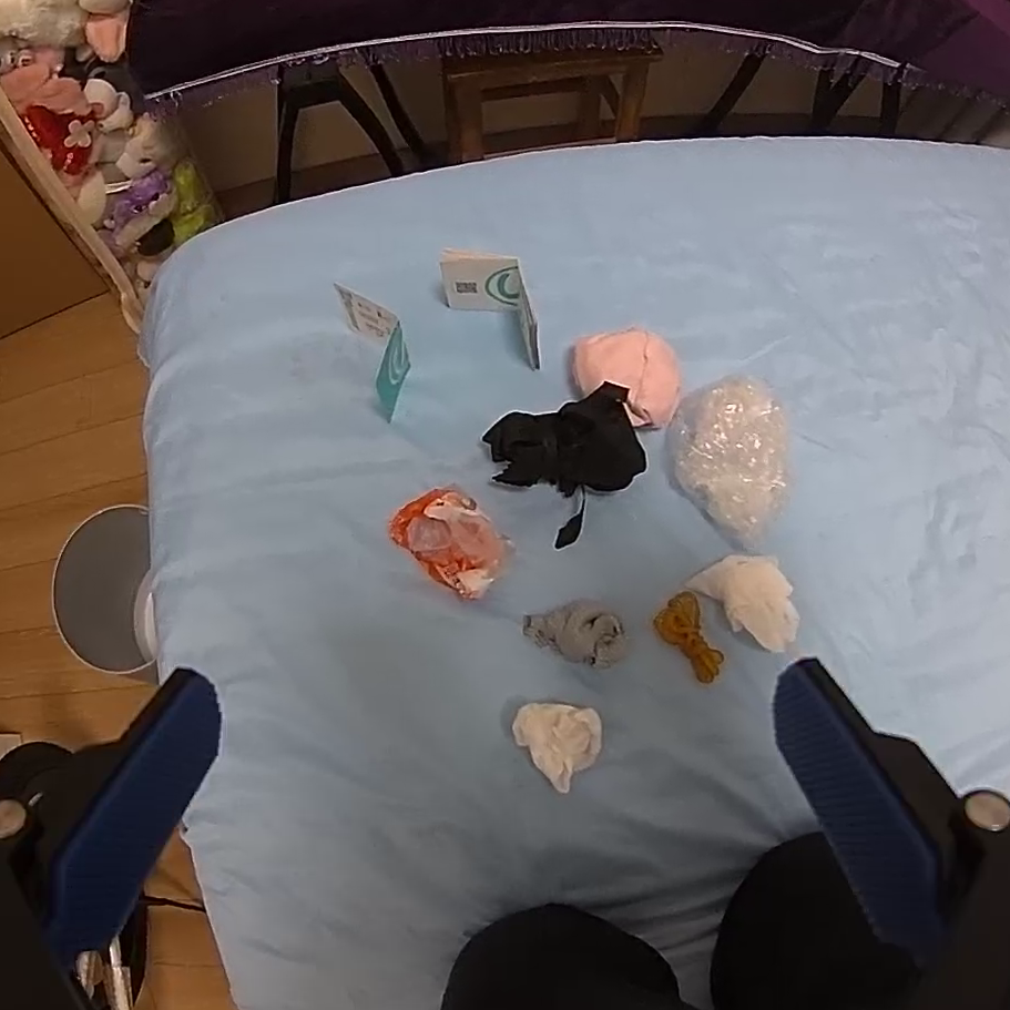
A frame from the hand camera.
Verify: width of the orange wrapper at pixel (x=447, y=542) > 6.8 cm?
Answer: yes
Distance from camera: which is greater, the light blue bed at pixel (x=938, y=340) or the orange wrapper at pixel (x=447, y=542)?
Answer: the light blue bed
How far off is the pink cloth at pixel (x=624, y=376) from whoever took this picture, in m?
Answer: roughly 0.534 m
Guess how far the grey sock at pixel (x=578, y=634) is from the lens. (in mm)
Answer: roughly 504 mm
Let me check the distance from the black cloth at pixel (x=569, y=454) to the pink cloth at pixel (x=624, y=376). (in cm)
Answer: roughly 8.4 cm
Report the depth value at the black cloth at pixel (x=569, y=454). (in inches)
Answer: roughly 20.1 in
